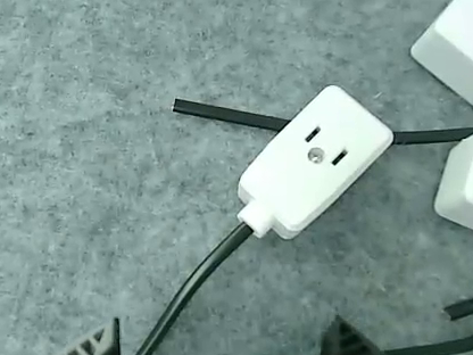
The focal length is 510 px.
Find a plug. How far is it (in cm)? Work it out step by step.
Position in the image: (313, 161)
Edge pixels: (249, 224), (364, 109)
Apparent span = √((364 − 249)² + (224 − 109)²) = 163 px
Actual span ≈ 4.9 cm
Distance = focal length × actual span ÷ apparent span = 510 × 4.9 ÷ 163 = 15.3 cm
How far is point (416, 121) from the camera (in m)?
0.181
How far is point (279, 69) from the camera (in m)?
0.182
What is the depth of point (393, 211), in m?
0.172
